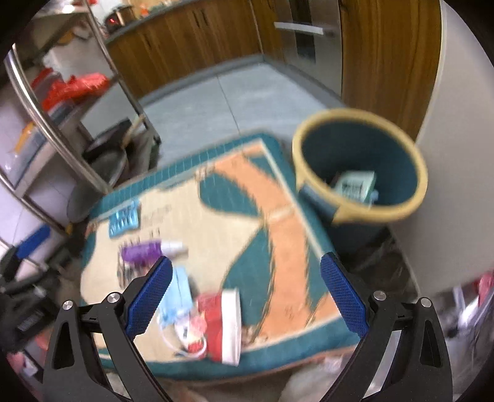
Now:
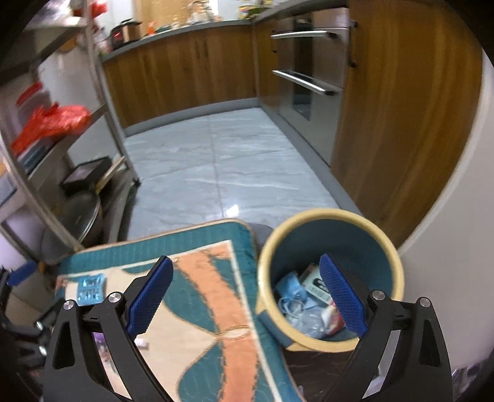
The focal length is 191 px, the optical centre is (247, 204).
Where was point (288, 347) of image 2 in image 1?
[333, 216]
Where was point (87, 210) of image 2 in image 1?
[114, 163]
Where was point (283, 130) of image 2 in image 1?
[292, 77]
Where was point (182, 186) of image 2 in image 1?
[204, 135]
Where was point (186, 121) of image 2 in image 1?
[195, 84]
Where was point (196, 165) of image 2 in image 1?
[214, 116]
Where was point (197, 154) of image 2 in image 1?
[213, 107]
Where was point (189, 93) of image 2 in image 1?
[195, 59]
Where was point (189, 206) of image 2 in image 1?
hidden
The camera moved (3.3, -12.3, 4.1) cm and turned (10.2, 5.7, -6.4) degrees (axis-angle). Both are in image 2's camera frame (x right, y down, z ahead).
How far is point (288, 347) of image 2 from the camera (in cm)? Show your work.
Same point in image 1: (333, 216)
Lens distortion: too large to triangulate
Estimated depth ≈ 19.9 cm
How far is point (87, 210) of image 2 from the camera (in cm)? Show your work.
Same point in image 1: (114, 163)
Lens distortion: too large to triangulate
Estimated depth ≈ 45.5 cm
